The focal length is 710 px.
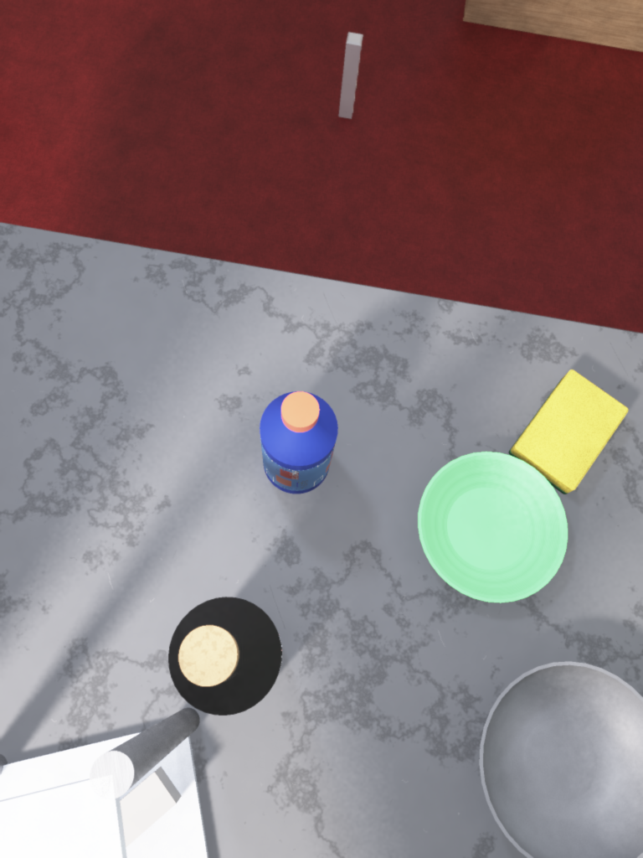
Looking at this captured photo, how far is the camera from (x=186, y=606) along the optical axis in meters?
0.66

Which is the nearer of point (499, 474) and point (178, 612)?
point (178, 612)

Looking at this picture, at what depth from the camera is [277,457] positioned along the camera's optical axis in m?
0.59

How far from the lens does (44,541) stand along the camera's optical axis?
67.3 cm

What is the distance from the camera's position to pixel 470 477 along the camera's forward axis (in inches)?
27.67

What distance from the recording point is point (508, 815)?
0.60 m

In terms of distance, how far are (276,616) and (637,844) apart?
0.36 m

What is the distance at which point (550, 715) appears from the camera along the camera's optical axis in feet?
2.12

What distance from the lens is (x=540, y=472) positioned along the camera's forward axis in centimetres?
70.6

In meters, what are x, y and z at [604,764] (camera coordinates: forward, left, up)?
(0.635, -0.255, -0.301)

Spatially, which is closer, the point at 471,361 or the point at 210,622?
the point at 210,622

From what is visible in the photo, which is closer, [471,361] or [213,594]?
[213,594]

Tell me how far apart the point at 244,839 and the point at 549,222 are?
1.68m

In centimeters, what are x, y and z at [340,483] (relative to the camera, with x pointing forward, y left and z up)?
(70.5, -1.9, -5.4)

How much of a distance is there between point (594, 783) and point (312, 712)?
0.26 meters

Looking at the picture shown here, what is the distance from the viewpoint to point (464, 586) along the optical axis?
26.02 inches

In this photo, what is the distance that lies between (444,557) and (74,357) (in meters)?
0.43
